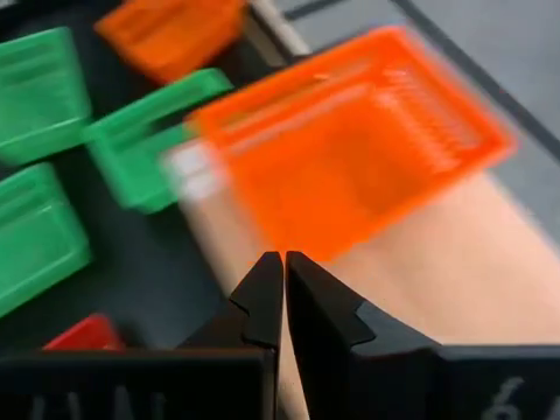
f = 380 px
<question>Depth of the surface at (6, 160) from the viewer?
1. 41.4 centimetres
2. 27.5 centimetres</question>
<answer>1</answer>
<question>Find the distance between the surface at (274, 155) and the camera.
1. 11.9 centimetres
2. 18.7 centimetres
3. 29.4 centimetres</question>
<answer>3</answer>
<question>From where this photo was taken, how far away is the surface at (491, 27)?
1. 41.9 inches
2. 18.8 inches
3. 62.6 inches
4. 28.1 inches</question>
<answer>3</answer>
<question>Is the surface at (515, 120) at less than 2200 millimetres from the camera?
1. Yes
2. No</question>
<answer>1</answer>
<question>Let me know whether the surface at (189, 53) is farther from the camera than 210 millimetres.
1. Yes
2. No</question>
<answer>1</answer>
